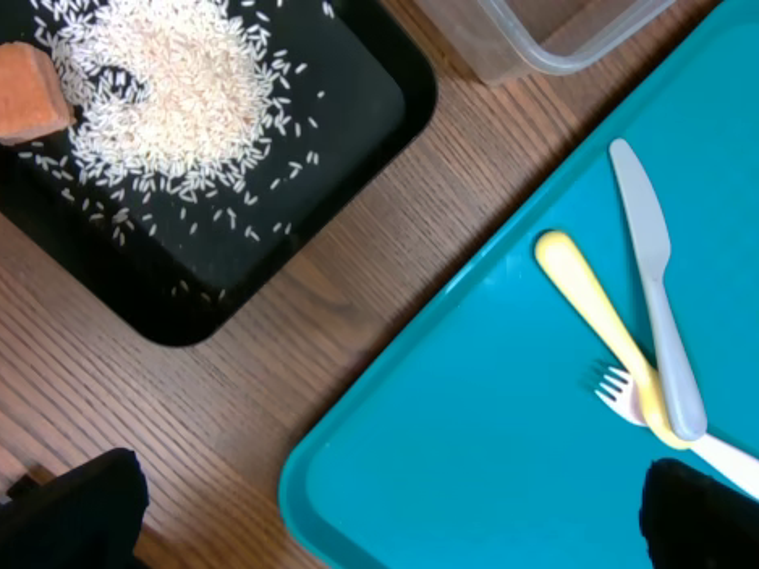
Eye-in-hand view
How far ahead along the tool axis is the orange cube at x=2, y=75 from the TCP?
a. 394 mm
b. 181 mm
b
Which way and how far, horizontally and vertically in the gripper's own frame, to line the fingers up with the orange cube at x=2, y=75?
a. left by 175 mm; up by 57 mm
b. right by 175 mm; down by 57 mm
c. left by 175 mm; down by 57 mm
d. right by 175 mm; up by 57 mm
a
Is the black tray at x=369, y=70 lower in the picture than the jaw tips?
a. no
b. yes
a
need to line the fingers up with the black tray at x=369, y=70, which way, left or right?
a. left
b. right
a
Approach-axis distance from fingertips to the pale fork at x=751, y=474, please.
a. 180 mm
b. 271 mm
a
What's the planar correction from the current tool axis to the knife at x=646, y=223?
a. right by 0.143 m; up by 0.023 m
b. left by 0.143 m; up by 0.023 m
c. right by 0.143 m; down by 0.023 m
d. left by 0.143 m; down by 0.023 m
c
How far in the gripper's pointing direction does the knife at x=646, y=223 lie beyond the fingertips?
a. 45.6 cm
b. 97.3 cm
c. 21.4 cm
c
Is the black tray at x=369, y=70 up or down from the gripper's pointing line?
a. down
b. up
b
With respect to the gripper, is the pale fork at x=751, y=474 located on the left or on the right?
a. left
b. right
b
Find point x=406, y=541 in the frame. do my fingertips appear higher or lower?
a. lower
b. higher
b
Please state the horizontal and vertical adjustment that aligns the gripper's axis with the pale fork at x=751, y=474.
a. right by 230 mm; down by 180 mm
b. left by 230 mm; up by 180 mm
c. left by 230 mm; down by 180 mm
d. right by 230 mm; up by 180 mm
a
